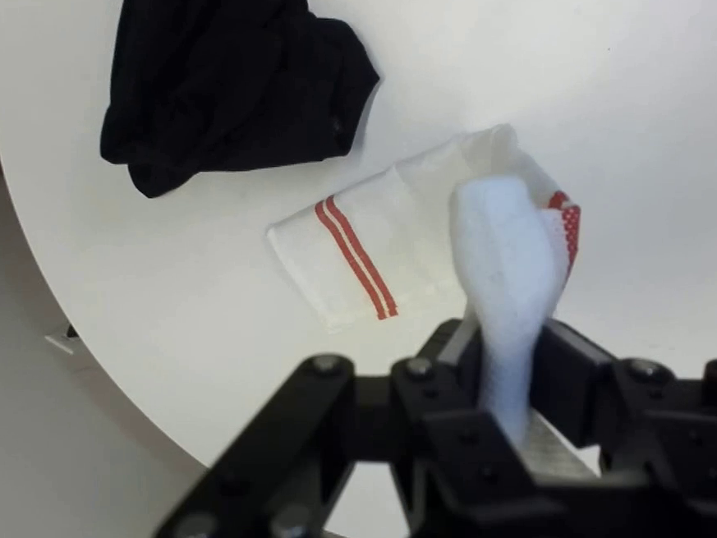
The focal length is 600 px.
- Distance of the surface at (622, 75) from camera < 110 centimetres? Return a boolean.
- true
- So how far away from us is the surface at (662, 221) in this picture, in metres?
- Estimated at 0.489 metres.
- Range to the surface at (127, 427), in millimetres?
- The surface at (127, 427) sits about 1205 millimetres away.
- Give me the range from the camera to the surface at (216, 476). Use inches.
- It's 3.7 inches away.
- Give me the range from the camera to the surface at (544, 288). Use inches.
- Estimated at 6.0 inches.
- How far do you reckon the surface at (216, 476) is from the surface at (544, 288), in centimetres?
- About 9.4 centimetres.
